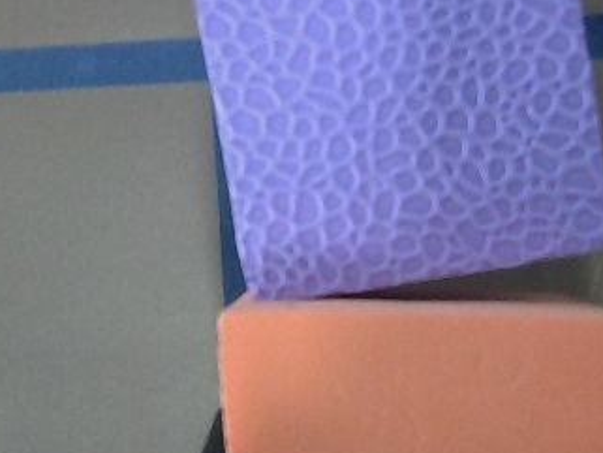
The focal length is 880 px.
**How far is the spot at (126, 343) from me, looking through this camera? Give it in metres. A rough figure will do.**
0.21 m

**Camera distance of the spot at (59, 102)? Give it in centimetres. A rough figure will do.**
21 cm

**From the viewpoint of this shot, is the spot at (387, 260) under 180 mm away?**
Yes

